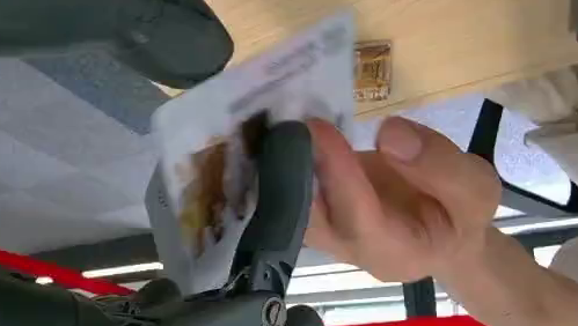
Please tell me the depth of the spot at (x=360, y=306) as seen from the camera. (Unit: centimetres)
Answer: 389.6 centimetres.
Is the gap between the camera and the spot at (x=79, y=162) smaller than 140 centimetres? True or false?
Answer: False.
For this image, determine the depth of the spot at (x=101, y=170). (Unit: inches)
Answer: 93.9 inches.
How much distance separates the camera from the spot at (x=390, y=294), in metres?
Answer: 3.816 metres.
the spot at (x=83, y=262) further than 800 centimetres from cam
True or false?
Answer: False.
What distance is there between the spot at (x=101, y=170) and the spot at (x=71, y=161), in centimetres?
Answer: 15.6 centimetres.
